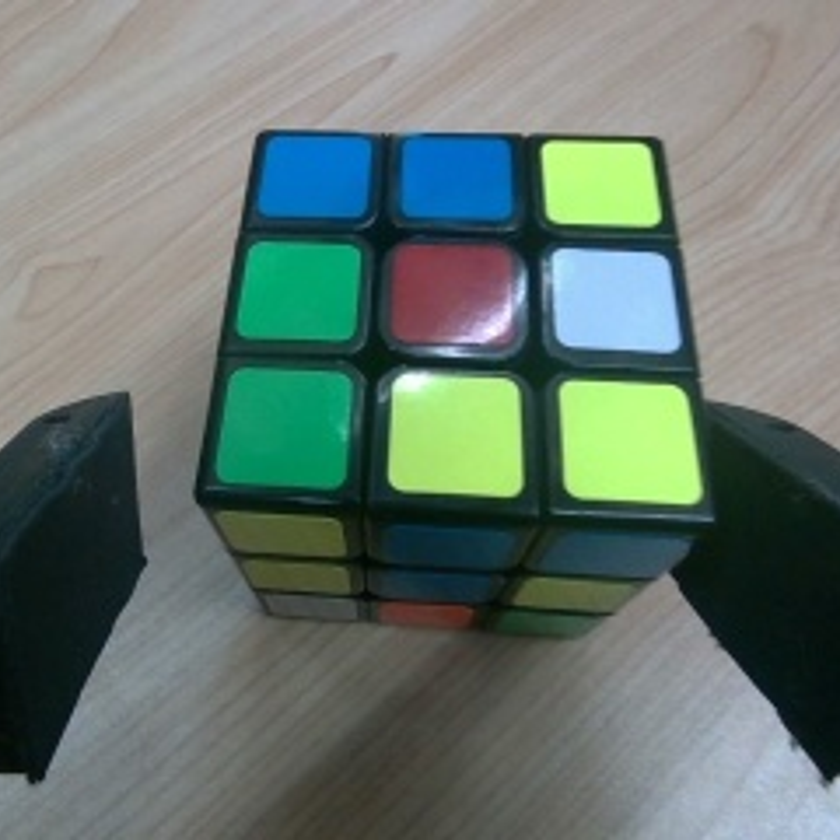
Grasp planning: width of the puzzle cube? In millimeters, please. No need to be exact. -> 49
